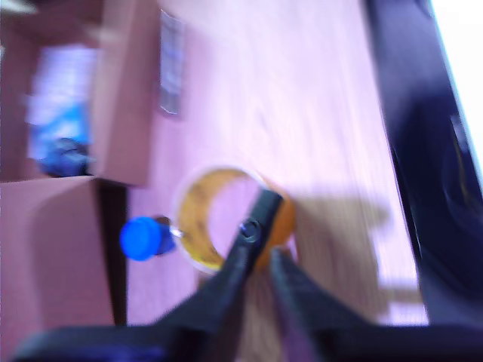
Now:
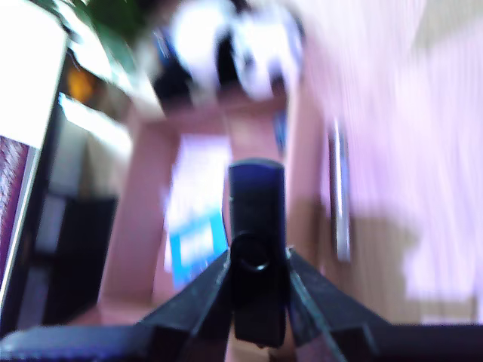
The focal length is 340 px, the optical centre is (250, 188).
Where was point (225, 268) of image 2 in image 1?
on the gripper
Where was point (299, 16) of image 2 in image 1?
out of view
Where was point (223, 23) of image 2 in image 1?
out of view
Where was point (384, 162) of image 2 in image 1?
[199, 35]
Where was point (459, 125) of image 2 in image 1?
out of view
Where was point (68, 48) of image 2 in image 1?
out of view
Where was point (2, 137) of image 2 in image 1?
out of view
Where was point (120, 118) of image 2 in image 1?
out of view
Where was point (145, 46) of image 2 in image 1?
out of view
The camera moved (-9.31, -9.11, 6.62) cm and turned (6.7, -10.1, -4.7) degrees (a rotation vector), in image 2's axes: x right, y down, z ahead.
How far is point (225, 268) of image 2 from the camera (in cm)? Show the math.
Match in image 1: it moves with the camera, so can't triangulate
Depth ≈ 11.3 cm
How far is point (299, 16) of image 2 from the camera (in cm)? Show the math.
Match in image 1: out of view, so can't triangulate
Depth ≈ 39.3 cm
